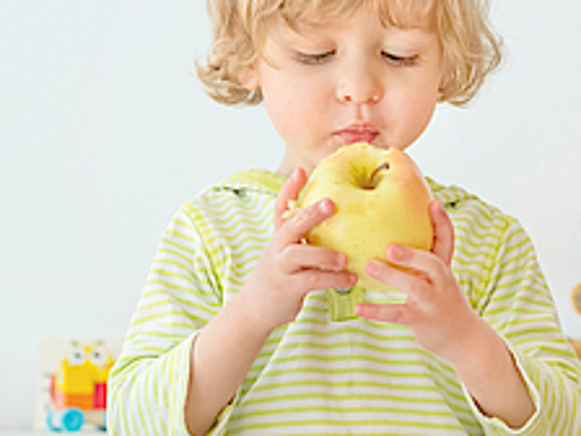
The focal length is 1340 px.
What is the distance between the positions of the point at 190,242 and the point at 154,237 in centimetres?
113

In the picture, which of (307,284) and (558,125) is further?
(558,125)

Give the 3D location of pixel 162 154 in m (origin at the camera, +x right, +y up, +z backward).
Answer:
(-0.19, 0.09, -2.01)

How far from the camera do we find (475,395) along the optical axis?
74 centimetres

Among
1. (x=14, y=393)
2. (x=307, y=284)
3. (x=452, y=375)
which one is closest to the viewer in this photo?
(x=307, y=284)

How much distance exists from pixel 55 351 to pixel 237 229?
1.11 m

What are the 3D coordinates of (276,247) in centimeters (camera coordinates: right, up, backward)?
(-1, -1, -67)

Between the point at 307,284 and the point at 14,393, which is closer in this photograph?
the point at 307,284

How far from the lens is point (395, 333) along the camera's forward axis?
0.86 meters

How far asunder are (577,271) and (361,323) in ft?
3.81

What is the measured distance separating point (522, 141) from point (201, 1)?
0.53 metres

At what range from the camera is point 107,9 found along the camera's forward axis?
6.69ft

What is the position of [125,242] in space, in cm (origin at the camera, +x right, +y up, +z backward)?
(-24, -4, -199)

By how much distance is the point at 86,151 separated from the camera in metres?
2.01

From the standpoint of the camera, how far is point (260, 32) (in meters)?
0.91

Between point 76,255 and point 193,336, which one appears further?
point 76,255

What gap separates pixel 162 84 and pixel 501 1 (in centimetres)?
53

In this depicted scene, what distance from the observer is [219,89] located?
105 centimetres

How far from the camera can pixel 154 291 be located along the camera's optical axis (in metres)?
0.86

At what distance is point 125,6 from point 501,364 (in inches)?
56.3

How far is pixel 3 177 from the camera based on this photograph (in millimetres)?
2009

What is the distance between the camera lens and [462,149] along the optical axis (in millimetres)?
1993

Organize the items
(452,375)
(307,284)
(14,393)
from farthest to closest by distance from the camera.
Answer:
(14,393)
(452,375)
(307,284)
